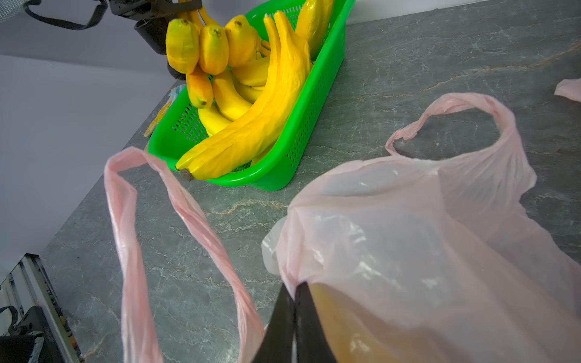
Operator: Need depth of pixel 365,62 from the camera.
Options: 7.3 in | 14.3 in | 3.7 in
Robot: 14.3 in
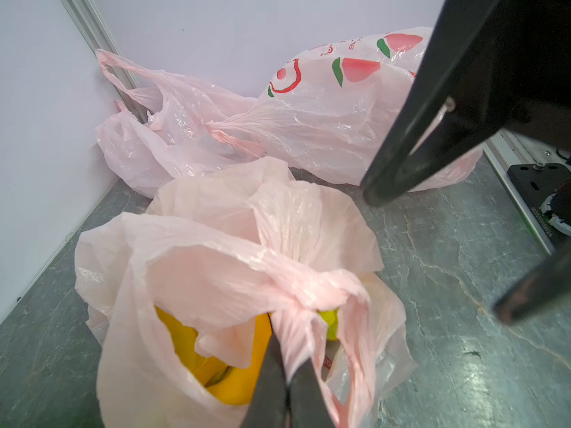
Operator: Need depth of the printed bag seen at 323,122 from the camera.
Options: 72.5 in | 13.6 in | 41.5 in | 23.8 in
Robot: 13.6 in
